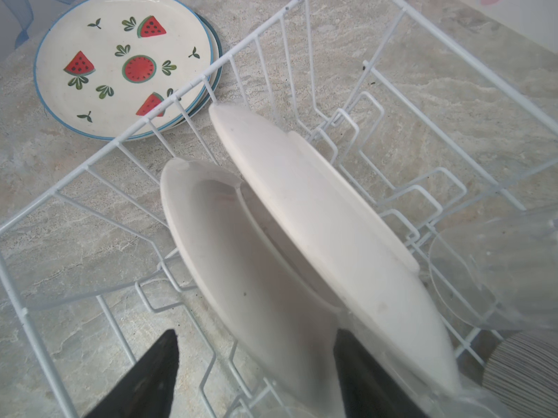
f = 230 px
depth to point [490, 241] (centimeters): 18.2
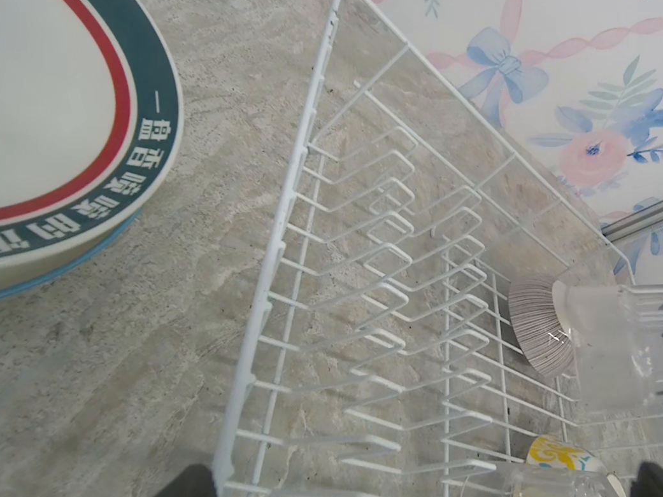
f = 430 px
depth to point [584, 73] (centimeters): 56.8
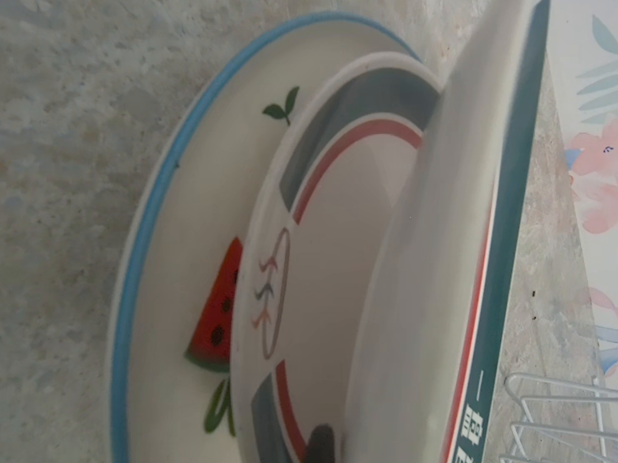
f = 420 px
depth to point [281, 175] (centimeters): 11.2
